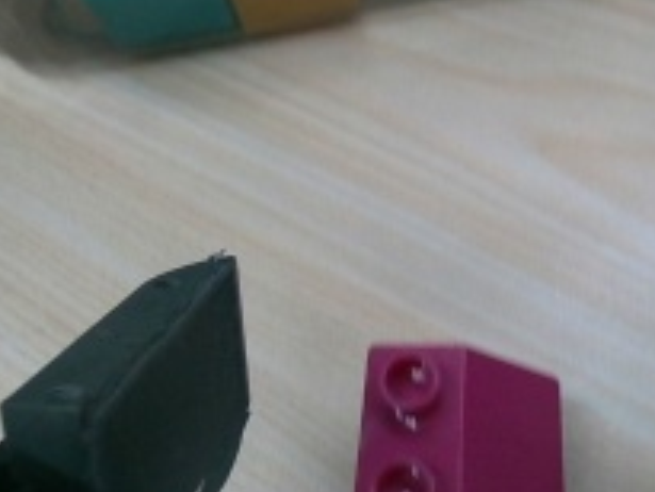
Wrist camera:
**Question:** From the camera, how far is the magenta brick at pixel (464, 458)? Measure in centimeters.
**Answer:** 10.1 centimeters

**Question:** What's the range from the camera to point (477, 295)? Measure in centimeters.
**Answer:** 14.5 centimeters

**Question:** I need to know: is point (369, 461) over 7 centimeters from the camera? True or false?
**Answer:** true

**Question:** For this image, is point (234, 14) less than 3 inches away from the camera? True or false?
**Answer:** false

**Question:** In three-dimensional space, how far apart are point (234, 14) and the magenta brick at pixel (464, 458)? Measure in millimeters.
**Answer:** 134 millimeters

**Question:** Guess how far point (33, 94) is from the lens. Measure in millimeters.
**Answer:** 206 millimeters

